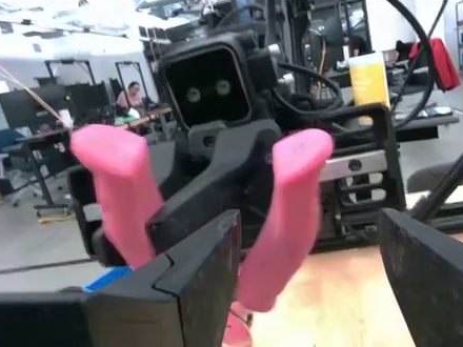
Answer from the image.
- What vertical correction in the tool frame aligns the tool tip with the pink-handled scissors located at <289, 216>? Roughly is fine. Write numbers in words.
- Up by eight millimetres
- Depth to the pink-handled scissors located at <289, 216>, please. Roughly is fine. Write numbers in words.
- Ninety-six millimetres
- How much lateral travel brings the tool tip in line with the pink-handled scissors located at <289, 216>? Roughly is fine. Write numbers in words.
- Left by six millimetres
